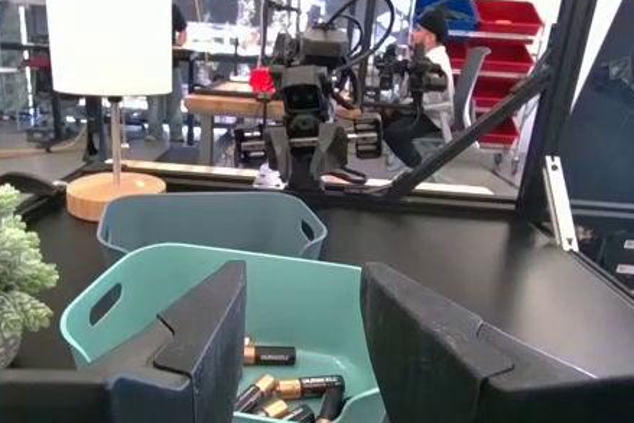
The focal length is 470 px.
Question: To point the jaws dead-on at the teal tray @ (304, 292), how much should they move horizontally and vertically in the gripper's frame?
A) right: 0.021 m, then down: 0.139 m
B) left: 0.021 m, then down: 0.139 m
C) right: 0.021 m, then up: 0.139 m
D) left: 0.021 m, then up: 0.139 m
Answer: A)

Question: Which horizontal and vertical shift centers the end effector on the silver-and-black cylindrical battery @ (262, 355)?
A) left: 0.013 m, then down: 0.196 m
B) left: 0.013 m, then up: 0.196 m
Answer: A)

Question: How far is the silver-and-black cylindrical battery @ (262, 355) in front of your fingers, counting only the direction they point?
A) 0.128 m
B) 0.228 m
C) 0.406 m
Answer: B)

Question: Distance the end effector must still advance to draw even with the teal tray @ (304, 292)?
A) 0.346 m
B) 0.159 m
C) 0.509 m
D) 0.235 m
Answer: D)

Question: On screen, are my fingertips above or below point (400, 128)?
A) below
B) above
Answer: A)

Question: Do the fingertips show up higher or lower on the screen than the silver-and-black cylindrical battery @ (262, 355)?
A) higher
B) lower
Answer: A)

